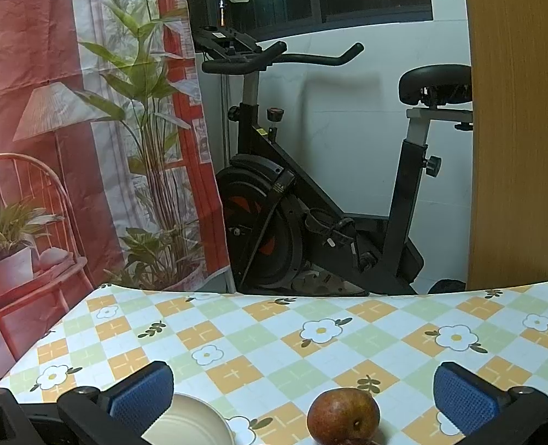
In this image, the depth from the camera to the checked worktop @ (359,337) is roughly 0.511 m.
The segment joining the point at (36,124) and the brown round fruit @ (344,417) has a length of 0.966 m.
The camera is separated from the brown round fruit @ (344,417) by 0.323 m.
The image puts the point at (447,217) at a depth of 1.277 m.
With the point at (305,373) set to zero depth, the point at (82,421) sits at -0.391 m.
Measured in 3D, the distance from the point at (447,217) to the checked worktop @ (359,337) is 0.913 m.
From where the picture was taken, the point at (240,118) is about 1.348 m away.
